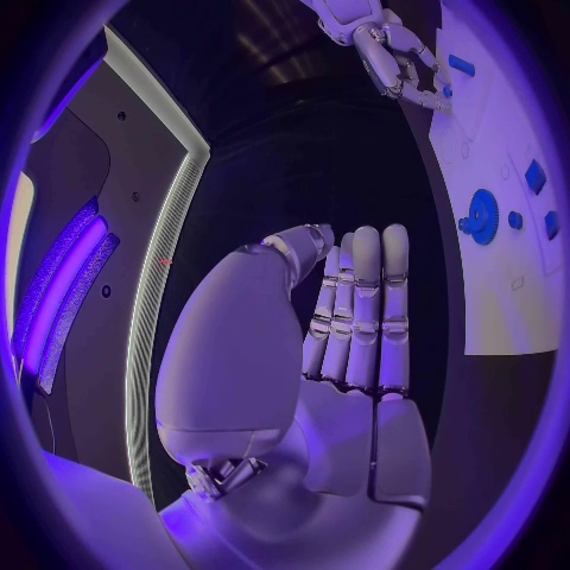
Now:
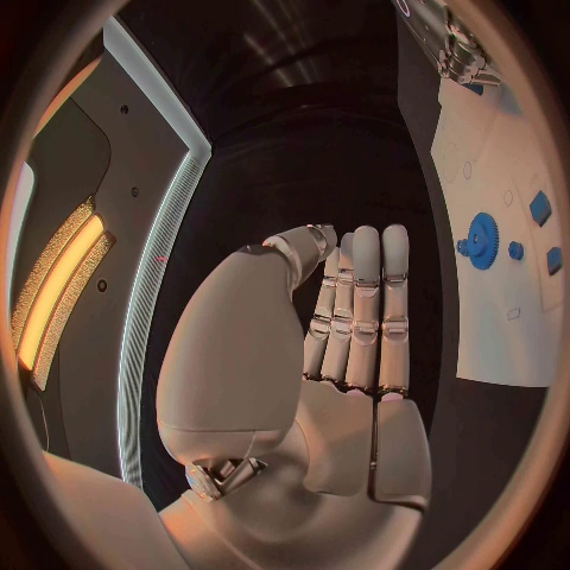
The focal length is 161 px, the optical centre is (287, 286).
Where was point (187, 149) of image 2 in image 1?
[185, 151]
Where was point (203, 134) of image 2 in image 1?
[201, 136]
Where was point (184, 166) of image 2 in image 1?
[184, 168]
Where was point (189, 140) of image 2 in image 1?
[187, 142]
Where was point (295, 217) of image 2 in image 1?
[296, 211]
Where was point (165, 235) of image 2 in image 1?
[167, 238]
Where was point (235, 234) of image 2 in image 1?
[237, 232]
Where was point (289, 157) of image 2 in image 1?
[287, 152]
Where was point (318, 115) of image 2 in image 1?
[315, 109]
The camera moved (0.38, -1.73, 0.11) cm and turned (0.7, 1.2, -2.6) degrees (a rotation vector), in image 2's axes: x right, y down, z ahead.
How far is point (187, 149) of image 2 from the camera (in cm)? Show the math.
Match in image 1: (185, 151)
Lens distortion: too large to triangulate
Depth by eye ≈ 149.0 cm
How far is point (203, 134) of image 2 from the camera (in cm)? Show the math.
Match in image 1: (201, 136)
Lens distortion: too large to triangulate
Depth by eye ≈ 156.9 cm
